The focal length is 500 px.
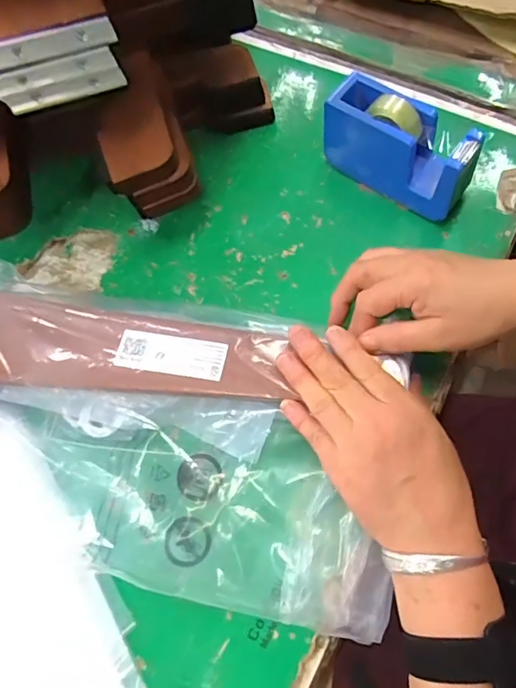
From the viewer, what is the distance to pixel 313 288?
43.4 centimetres

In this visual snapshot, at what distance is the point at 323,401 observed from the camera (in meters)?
0.337

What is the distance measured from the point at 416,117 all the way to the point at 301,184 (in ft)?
0.407

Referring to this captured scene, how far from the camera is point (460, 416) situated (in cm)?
51.3

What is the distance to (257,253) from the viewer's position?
0.453 meters

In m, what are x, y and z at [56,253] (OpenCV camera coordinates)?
(-0.178, -0.084, 0.493)

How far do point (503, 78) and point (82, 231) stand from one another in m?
0.439

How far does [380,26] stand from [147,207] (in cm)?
33.3

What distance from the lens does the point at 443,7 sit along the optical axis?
475 millimetres

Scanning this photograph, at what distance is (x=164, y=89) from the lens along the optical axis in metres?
0.436

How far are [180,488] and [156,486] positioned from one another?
18 millimetres

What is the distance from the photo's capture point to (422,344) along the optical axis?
0.327m

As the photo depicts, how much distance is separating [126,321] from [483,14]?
452mm

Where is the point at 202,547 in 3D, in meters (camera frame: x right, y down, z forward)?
(-0.036, 0.146, 0.379)

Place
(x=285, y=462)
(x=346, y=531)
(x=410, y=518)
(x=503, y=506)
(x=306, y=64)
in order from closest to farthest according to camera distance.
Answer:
1. (x=410, y=518)
2. (x=346, y=531)
3. (x=285, y=462)
4. (x=503, y=506)
5. (x=306, y=64)

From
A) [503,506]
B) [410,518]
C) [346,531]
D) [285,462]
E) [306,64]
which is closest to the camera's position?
[410,518]

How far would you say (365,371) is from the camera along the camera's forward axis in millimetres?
335

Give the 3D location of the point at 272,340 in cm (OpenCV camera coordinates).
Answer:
(1.4, -0.4, 37.4)

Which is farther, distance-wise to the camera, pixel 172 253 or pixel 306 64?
pixel 306 64

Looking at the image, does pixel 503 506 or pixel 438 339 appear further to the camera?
pixel 503 506

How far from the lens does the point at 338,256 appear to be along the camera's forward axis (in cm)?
44.2

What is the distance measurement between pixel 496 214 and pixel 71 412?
0.394 metres

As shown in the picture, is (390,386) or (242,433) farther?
(242,433)
